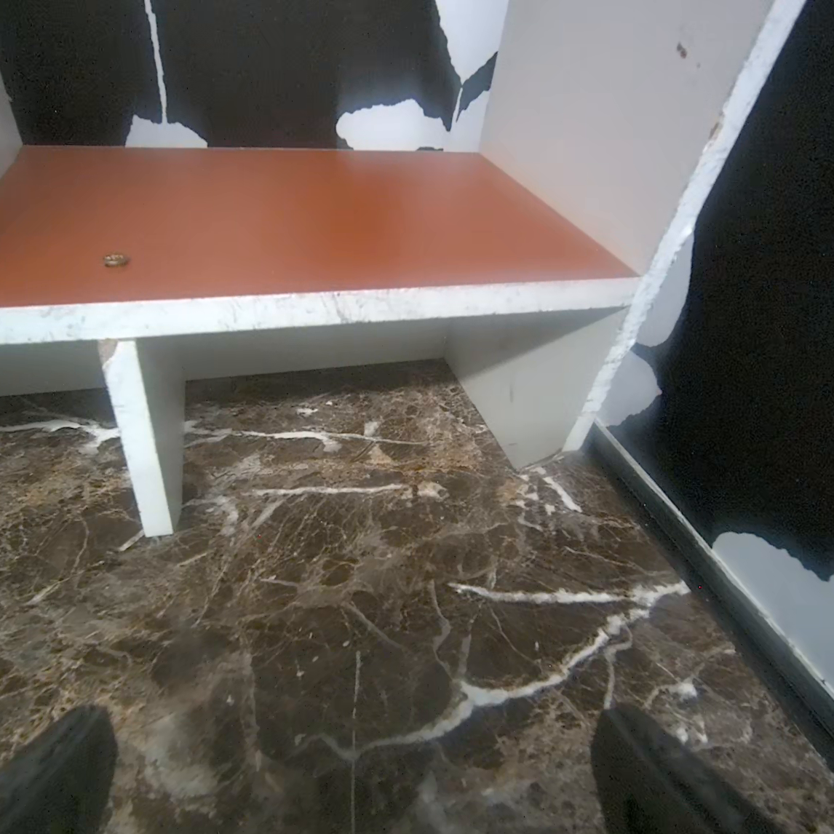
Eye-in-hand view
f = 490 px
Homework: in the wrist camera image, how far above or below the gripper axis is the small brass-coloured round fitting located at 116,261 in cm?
up 6.8 cm
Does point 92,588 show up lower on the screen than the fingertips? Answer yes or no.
no
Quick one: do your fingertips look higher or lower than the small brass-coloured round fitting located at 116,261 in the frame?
lower
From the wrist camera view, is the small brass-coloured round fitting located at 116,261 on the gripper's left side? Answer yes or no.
yes
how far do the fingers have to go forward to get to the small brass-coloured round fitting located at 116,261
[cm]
around 10.1 cm
